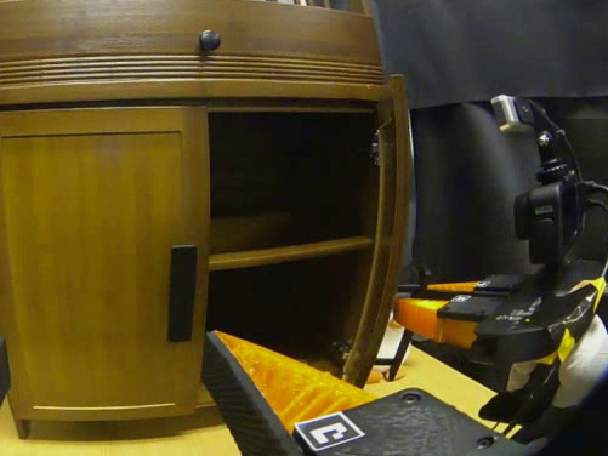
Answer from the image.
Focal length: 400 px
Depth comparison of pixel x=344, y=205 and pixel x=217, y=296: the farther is pixel x=217, y=296.
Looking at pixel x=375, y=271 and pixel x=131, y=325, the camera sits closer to pixel x=131, y=325.
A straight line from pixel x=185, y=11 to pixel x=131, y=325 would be 43.8 cm long.
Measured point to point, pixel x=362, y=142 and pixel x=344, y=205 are 12.9 cm apart.
